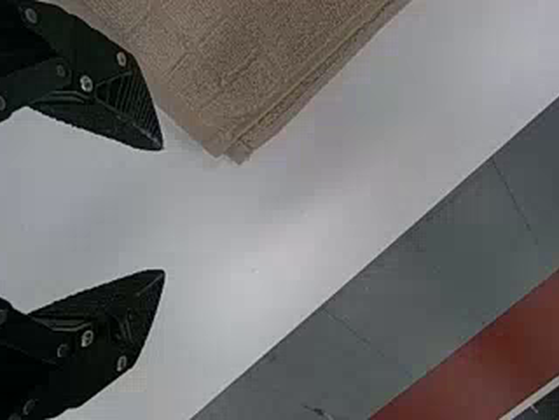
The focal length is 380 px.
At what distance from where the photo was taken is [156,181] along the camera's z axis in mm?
278

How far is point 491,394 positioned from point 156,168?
251.0cm

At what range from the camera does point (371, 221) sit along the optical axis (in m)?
0.331

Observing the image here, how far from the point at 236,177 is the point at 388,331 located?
1.561 metres

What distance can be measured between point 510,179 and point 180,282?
146.5cm

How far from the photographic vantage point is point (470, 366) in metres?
1.937

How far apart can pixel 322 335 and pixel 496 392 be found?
1.319 metres

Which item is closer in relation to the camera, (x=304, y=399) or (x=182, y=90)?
(x=182, y=90)

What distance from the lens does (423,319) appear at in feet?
5.475

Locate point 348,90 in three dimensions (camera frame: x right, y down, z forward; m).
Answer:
(0.051, -0.088, 0.276)

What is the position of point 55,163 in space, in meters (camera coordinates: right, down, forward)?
(-0.149, -0.031, 0.259)

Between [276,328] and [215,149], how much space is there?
18.8 centimetres

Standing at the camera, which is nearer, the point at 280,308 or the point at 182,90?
the point at 182,90

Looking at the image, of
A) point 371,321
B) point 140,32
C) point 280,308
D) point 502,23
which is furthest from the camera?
point 371,321

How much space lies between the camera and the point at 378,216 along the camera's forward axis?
0.330 metres

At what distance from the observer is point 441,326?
67.73 inches

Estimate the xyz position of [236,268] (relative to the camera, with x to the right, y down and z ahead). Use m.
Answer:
(-0.036, 0.050, 0.325)

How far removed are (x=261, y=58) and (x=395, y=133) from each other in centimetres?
12.2

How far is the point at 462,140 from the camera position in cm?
31.2

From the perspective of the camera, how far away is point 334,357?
5.431 ft

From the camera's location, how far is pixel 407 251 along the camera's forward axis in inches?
57.18

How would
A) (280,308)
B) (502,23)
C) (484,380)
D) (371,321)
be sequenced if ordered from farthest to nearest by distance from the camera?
(484,380)
(371,321)
(280,308)
(502,23)

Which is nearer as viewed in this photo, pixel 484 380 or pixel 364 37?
pixel 364 37
